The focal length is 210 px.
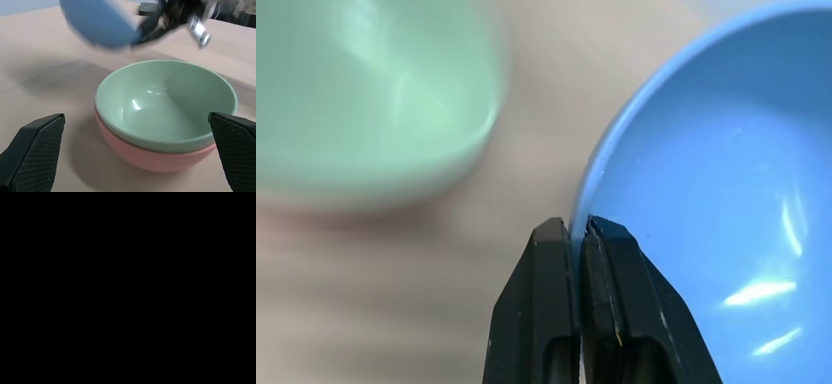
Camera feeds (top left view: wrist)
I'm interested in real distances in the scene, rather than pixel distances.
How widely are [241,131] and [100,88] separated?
6.42 inches

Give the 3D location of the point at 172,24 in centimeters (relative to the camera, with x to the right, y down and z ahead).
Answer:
(6.2, -10.0, 30.4)

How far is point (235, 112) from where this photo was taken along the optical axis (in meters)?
0.19

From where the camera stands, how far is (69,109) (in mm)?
287

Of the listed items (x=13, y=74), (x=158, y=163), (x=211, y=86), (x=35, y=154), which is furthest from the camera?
(x=13, y=74)

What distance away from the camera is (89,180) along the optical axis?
0.20 m

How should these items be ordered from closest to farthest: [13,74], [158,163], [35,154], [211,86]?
1. [35,154]
2. [158,163]
3. [211,86]
4. [13,74]

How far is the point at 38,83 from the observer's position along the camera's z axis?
34.2 cm

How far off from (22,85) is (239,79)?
38.2 cm

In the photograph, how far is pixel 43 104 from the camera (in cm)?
29.7

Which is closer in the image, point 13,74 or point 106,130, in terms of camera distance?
point 106,130

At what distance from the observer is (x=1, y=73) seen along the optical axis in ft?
1.19

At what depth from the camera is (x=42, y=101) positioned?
0.30m

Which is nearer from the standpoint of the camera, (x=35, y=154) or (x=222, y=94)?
(x=35, y=154)

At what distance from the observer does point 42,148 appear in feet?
0.23

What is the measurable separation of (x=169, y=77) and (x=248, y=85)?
195mm

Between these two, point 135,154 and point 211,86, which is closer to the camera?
point 135,154

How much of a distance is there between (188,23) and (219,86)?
0.11 m

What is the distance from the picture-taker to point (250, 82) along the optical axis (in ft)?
1.30

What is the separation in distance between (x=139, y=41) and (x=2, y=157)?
23.0 cm

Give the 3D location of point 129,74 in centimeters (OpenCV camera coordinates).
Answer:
(0.1, -2.6, 26.3)

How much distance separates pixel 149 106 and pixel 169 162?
111mm

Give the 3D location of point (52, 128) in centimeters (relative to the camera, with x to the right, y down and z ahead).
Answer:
(-3.0, 1.3, 8.4)
